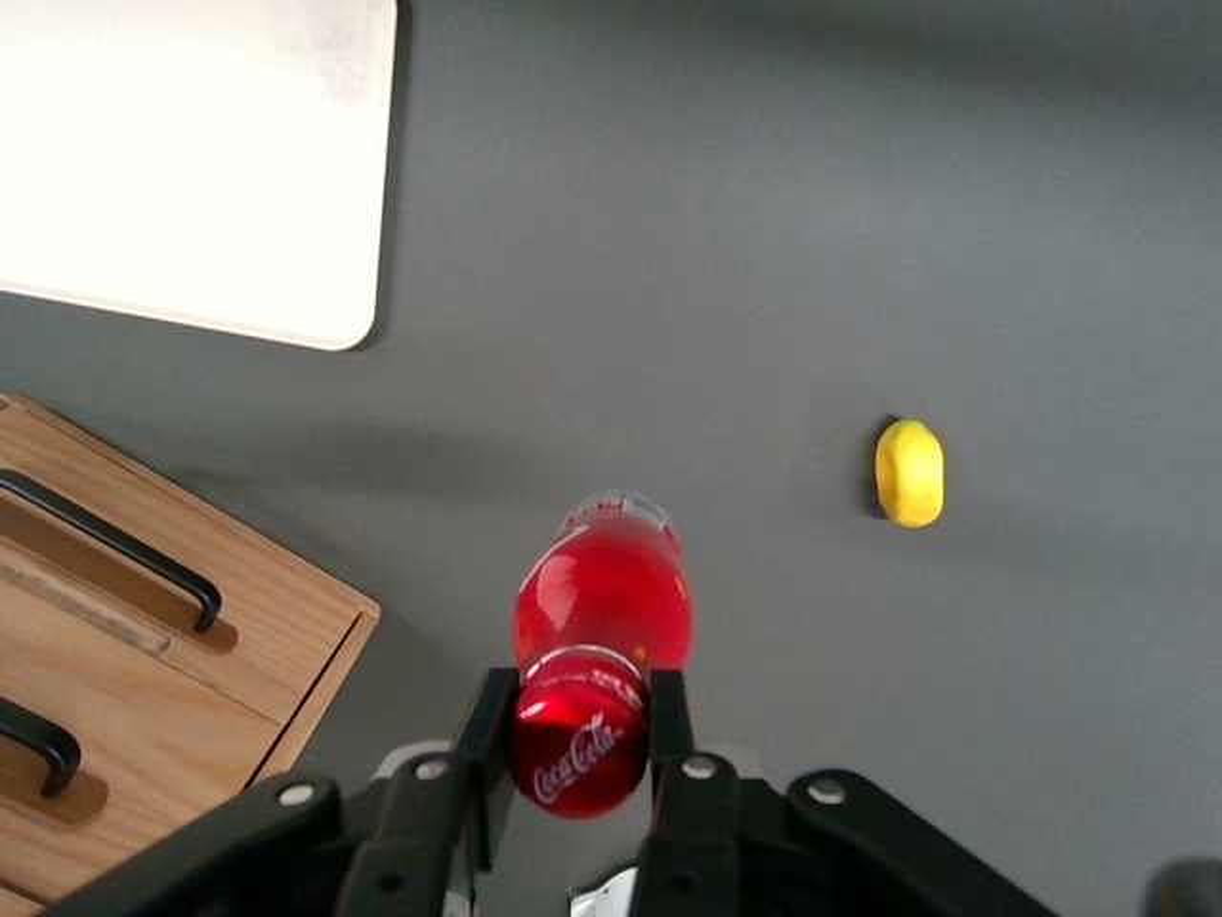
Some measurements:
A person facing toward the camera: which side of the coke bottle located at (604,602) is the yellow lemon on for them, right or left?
left
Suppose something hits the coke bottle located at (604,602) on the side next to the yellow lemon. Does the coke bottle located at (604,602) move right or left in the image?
left
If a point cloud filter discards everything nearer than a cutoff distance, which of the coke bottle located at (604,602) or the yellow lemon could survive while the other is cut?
the yellow lemon
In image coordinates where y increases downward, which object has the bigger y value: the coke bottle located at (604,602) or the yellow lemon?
the coke bottle
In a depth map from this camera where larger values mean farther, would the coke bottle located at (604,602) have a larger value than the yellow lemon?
no
